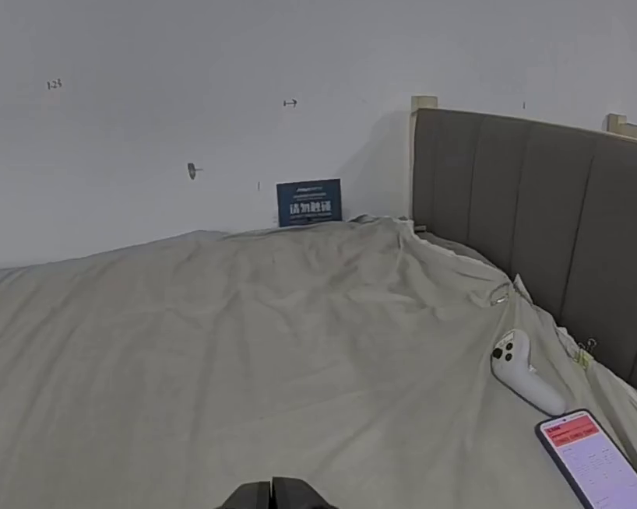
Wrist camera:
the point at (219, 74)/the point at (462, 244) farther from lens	the point at (219, 74)
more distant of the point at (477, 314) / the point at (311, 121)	the point at (311, 121)
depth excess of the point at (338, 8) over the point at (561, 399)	62 cm
